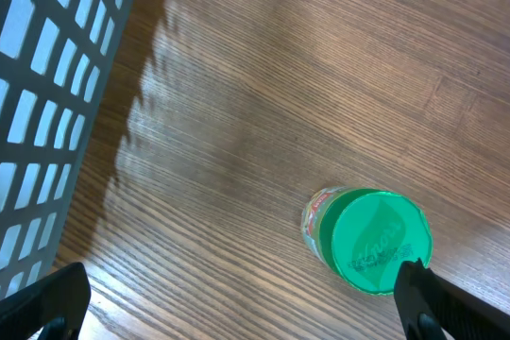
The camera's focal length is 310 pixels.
Looking at the image, is the green jar located at (365, 229) situated on the gripper's left or right? Return JSON.
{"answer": "right"}
What's the forward offset of the green jar located at (365, 229) from the fingertips along the tool axis? In cm, please. Return JSON.
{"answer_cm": 8.5}
